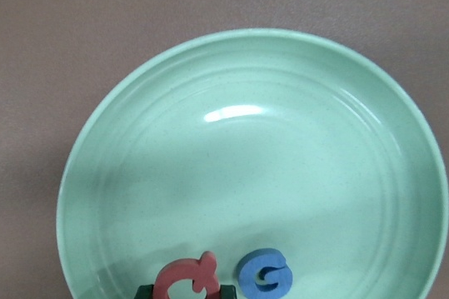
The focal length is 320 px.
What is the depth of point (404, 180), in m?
0.171
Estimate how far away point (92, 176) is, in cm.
16.5
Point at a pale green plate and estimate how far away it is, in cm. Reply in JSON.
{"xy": [249, 140], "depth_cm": 17.4}
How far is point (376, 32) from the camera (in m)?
0.167
